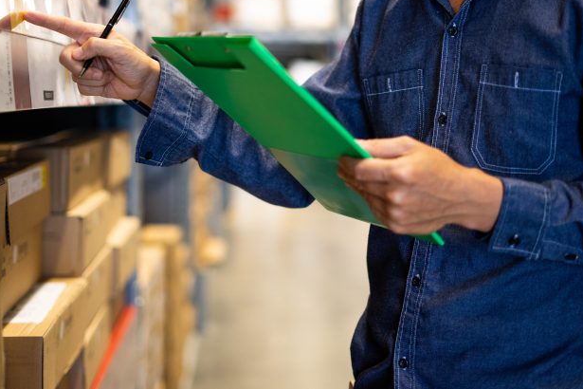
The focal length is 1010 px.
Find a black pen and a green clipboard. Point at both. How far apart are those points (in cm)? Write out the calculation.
Black pen: at (108, 28), depth ≈ 112.6 cm
Green clipboard: at (276, 115), depth ≈ 95.9 cm
Difference across the image ≈ 20.9 cm
Depth difference = 112.6 - 95.9 = 16.7 cm
Total distance = sqrt(difference across the image^2 + depth difference^2) = sqrt(20.9^2 + 16.7^2) = 26.8 cm
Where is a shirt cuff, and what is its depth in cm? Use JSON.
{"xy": [168, 120], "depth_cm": 119.1}
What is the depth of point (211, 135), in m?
1.23
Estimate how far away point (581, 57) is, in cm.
108.2
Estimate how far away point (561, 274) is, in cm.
110.0
